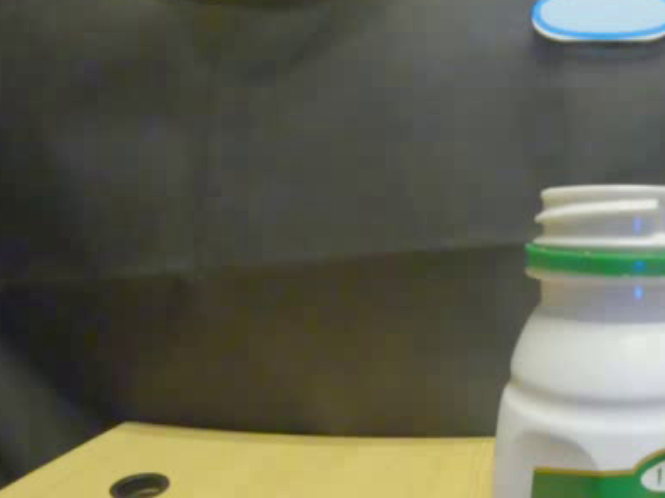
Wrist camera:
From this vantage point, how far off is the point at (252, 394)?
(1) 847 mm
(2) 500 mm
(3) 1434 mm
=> (2) 500 mm
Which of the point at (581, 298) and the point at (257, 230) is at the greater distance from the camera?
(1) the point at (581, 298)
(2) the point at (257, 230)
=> (2) the point at (257, 230)
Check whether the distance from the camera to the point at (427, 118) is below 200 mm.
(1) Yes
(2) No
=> (2) No
